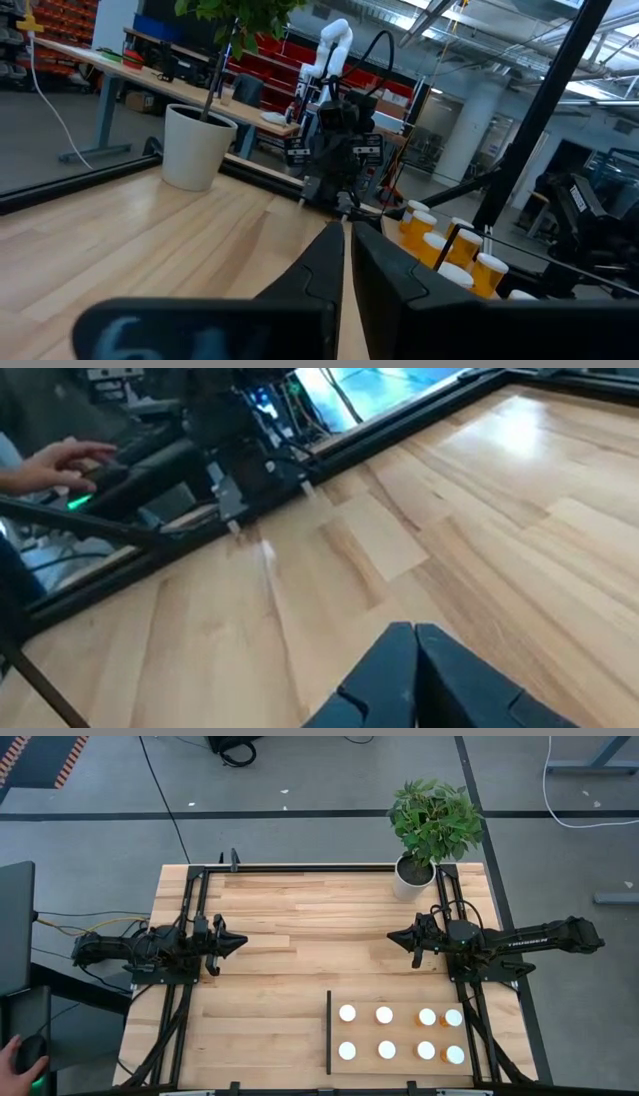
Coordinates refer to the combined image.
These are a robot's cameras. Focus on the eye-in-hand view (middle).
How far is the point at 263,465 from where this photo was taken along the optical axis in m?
0.717

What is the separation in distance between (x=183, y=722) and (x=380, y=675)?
1.189ft

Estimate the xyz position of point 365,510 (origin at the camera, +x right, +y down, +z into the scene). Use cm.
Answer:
(5.1, -4.1, 58.7)

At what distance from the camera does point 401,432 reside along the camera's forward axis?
0.733 metres

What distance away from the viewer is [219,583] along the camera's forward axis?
60.0cm

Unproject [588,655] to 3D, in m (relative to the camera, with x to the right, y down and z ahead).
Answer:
(0.146, 0.058, 0.285)

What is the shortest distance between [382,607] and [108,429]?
0.990 meters

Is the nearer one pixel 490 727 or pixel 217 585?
pixel 490 727

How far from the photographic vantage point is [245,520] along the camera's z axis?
719 mm

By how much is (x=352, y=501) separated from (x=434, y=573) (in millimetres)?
227

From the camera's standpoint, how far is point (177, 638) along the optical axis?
53.2 cm

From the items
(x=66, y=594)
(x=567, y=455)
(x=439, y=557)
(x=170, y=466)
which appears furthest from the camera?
(x=170, y=466)

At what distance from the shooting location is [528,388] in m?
0.680

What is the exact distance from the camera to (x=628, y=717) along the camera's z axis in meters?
0.242

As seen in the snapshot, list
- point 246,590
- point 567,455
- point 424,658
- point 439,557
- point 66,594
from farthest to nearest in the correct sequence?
point 66,594 → point 246,590 → point 567,455 → point 439,557 → point 424,658

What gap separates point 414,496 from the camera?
1.835 feet

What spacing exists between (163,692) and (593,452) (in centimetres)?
42.3

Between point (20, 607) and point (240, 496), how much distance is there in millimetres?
316

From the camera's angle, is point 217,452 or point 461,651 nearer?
point 461,651

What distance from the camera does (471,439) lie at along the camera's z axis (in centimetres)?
62.5

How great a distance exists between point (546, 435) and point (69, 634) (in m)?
0.592

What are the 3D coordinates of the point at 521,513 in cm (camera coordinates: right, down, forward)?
(16.8, -2.8, 43.8)

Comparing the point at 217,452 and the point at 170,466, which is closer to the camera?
the point at 217,452
